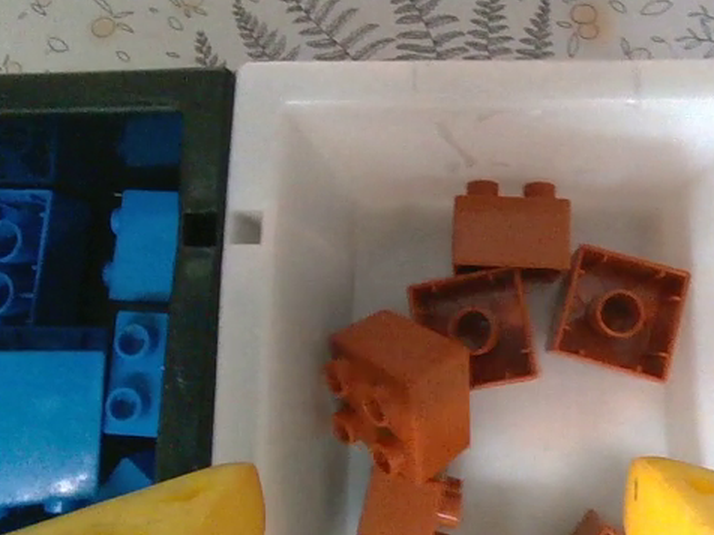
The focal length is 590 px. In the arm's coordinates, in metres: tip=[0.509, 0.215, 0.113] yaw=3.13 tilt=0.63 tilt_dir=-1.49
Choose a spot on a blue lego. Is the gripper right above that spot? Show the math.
Blue lego: pixel (29, 411)
Spot straight below the gripper: (457, 453)
Error right in the picture ~ -0.102 m
Error up in the picture ~ 0.012 m
Picture right, in the arm's axes = (cos(yaw), sin(yaw)) = (cos(3.13), sin(3.13)) = (-1.000, 0.012)
Picture up, in the arm's axes = (-sin(yaw), cos(yaw)) = (-0.012, -1.000)
Move = error right * picture right + error up * picture up = -0.102 * (-1.000, 0.012) + 0.012 * (-0.012, -1.000) = (0.102, -0.013) m
Goal = tip + move = (0.509, 0.215) + (0.102, -0.013) = (0.611, 0.202) m
Length of the move = sqrt(0.102**2 + (-0.013)**2) = 0.103 m
Lined up (within 0.02 m)? 0.103 >= 0.02, so no
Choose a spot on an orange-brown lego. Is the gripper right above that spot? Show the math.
Orange-brown lego: pixel (621, 312)
Spot straight below the gripper: (457, 453)
Error right in the picture ~ 0.047 m
Error up in the picture ~ 0.035 m
Picture right, in the arm's axes = (cos(yaw), sin(yaw)) = (cos(3.13), sin(3.13)) = (-1.000, 0.012)
Picture up, in the arm's axes = (-sin(yaw), cos(yaw)) = (-0.012, -1.000)
Move = error right * picture right + error up * picture up = 0.047 * (-1.000, 0.012) + 0.035 * (-0.012, -1.000) = (-0.047, -0.034) m
Goal = tip + move = (0.509, 0.215) + (-0.047, -0.034) = (0.462, 0.181) m
Length of the move = sqrt((-0.047)**2 + (-0.034)**2) = 0.058 m
Lined up (within 0.02 m)? 0.058 >= 0.02, so no
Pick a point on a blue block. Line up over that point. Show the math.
Blue block: pixel (144, 224)
Spot straight below the gripper: (457, 453)
Error right in the picture ~ -0.086 m
Error up in the picture ~ 0.062 m
Picture right, in the arm's axes = (cos(yaw), sin(yaw)) = (cos(3.13), sin(3.13)) = (-1.000, 0.012)
Picture up, in the arm's axes = (-sin(yaw), cos(yaw)) = (-0.012, -1.000)
Move = error right * picture right + error up * picture up = -0.086 * (-1.000, 0.012) + 0.062 * (-0.012, -1.000) = (0.085, -0.063) m
Goal = tip + move = (0.509, 0.215) + (0.085, -0.063) = (0.594, 0.152) m
Length of the move = sqrt(0.085**2 + (-0.063)**2) = 0.106 m
Lined up before moving (within 0.02 m)? 0.106 >= 0.02, so no
